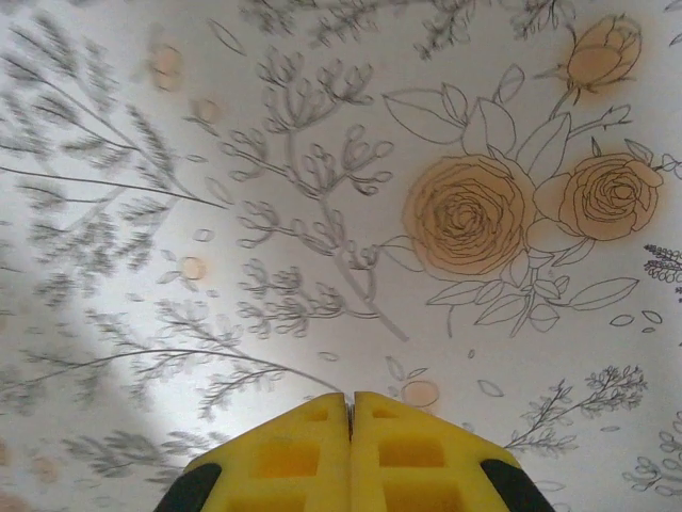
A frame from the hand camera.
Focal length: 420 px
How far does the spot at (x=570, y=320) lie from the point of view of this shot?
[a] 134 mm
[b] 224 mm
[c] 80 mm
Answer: a
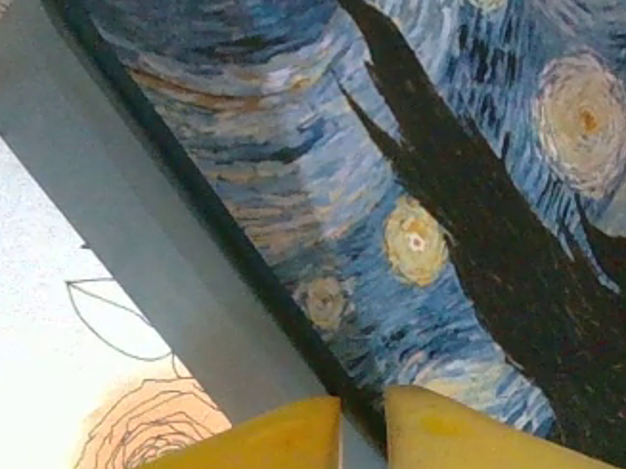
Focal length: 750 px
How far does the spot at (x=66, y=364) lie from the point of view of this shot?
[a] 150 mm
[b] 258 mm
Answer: a
